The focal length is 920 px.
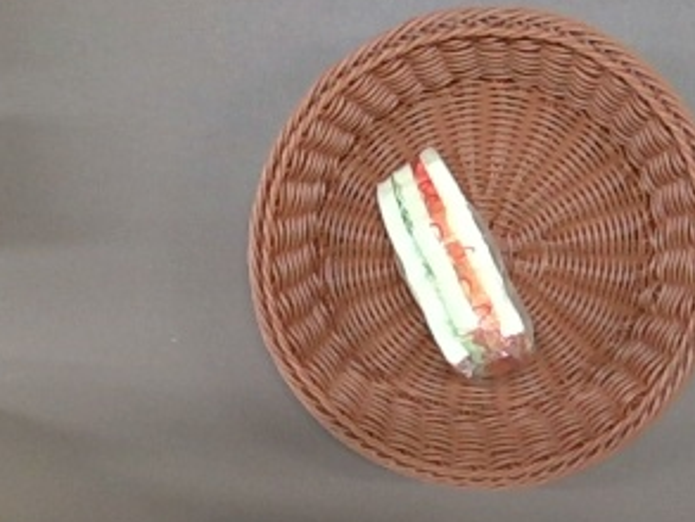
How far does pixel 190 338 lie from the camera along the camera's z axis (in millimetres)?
646

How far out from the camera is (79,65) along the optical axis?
642 millimetres

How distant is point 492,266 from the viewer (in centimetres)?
51.4

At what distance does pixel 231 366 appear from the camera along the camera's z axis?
2.113ft

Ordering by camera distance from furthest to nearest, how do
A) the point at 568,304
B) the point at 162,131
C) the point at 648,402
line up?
the point at 162,131, the point at 568,304, the point at 648,402

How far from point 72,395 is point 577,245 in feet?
1.202

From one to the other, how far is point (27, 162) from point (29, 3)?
0.338 feet

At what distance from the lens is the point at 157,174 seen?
2.103 ft

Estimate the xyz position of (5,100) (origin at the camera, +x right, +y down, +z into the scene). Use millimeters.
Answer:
(-229, -105, 650)

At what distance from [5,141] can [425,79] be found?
289 mm

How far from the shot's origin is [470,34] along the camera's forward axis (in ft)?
1.821

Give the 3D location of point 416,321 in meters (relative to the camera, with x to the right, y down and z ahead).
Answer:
(0.046, 0.041, 0.613)

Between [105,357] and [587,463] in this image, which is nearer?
[587,463]

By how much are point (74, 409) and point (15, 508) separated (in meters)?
0.091

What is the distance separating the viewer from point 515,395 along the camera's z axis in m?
0.608

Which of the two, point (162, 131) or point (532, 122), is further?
point (162, 131)

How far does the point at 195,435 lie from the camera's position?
2.135ft

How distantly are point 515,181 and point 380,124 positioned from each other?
94mm

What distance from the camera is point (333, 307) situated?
2.027 ft

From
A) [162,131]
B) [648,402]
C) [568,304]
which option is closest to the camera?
[648,402]

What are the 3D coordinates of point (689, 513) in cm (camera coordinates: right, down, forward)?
(23.9, 17.6, 61.3)

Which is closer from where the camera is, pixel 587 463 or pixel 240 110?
pixel 587 463

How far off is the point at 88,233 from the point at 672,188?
38.8cm
